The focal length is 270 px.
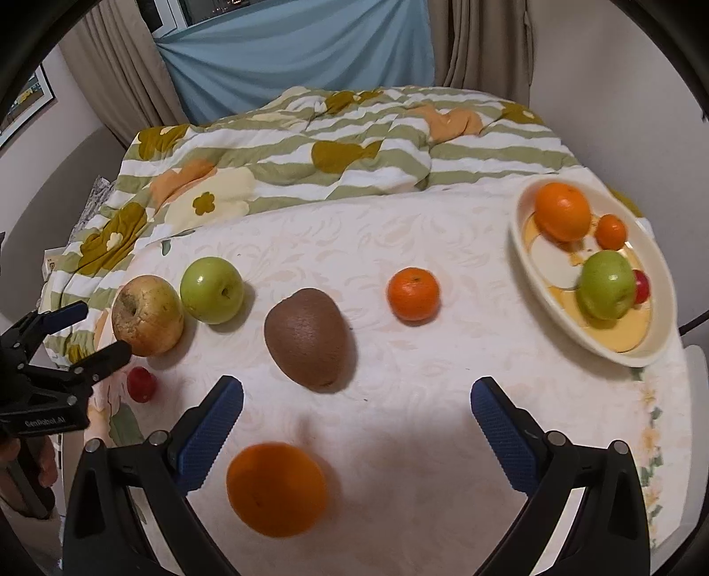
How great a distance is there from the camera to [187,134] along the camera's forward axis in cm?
66.8

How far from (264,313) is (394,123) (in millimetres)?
645

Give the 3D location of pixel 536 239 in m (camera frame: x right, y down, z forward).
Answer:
(0.161, -0.056, 0.198)

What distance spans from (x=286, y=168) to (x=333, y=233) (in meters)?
0.466

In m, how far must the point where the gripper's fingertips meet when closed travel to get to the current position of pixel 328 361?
0.030

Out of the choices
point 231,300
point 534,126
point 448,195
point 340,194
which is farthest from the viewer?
point 534,126

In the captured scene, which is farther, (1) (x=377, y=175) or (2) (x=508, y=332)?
(1) (x=377, y=175)

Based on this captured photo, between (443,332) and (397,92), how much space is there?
1020 millimetres

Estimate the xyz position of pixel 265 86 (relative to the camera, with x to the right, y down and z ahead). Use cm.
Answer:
(-45.8, -110.9, 101.0)

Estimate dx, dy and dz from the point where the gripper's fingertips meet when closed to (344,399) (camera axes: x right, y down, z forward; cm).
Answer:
(-0.8, 2.6, 4.0)

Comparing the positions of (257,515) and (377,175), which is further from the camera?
(377,175)

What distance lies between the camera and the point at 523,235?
0.199 m

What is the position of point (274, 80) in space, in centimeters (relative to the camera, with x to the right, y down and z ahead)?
(-40.7, -112.5, 98.7)

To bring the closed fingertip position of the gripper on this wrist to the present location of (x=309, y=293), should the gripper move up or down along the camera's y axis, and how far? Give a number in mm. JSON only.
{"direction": "up", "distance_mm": 43}

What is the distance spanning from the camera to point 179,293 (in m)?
0.241

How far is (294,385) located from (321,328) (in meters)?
0.052

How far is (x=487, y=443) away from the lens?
13.9 centimetres

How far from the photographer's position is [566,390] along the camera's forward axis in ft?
0.465

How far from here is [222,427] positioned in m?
0.085

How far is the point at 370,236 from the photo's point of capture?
9.15 inches

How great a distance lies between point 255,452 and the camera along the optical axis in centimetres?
12.2

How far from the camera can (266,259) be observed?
238mm

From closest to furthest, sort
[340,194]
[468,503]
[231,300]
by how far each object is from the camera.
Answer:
[468,503] < [231,300] < [340,194]

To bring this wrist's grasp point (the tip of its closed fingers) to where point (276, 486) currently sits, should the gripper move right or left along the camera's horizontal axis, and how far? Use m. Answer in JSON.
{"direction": "left", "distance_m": 0.039}

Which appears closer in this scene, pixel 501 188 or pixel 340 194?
pixel 501 188

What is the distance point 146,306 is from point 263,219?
0.152m

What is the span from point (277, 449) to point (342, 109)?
1037 millimetres
